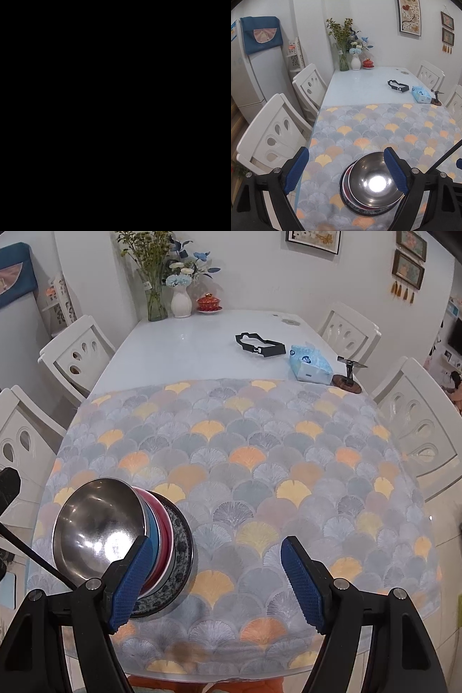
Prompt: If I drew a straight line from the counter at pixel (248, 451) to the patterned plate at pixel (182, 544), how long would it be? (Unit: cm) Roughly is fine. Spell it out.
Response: Eighteen centimetres.

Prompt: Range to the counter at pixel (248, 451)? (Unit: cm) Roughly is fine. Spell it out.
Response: Thirty-six centimetres.

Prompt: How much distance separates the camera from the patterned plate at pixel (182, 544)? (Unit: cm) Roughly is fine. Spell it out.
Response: Twenty-five centimetres.

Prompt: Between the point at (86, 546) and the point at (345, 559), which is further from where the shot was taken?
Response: The point at (345, 559).

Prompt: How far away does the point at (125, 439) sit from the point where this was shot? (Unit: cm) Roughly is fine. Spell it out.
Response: Thirty-seven centimetres.

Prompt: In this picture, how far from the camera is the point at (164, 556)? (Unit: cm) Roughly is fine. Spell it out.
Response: Nineteen centimetres.

